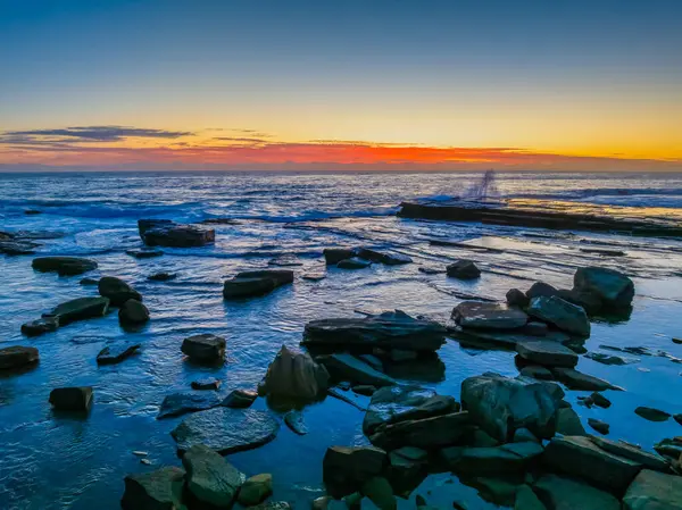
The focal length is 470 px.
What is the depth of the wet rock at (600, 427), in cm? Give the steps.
Edge pixels: (587, 421), (609, 430)
Actual size ~ 23.4 cm
Size in the image = sqrt((609 - 587)**2 + (430 - 421)**2) = 24 px
Depth = focal length * actual size / size in the image = 470 * 23.4 / 24 = 458.2 cm
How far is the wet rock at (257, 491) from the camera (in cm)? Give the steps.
Edge pixels: (238, 491), (272, 491)
Actual size ~ 25.6 cm
Size in the image = 272 - 238 = 34 px
Depth = focal length * actual size / size in the image = 470 * 25.6 / 34 = 353.9 cm
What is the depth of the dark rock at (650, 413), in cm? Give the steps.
Edge pixels: (634, 410), (669, 418)
Actual size ~ 36.6 cm
Size in the image = sqrt((669 - 634)**2 + (418 - 410)**2) = 36 px
Depth = focal length * actual size / size in the image = 470 * 36.6 / 36 = 477.8 cm
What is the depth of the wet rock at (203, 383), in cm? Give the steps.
Edge pixels: (190, 384), (221, 383)
Actual size ~ 36.0 cm
Size in the image = sqrt((221 - 190)**2 + (384 - 383)**2) = 31 px
Depth = focal length * actual size / size in the image = 470 * 36.0 / 31 = 545.8 cm
